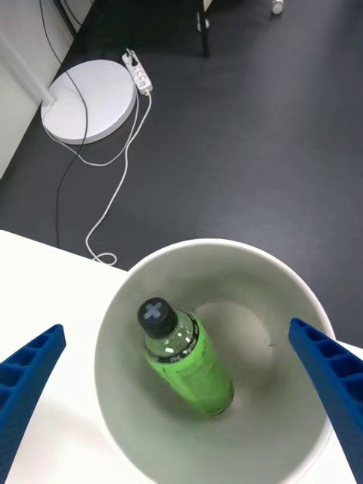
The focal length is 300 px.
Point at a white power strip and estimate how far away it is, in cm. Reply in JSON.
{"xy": [130, 59], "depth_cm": 170.5}
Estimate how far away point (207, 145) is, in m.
1.433
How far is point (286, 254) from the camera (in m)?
1.182
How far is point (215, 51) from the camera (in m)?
1.634
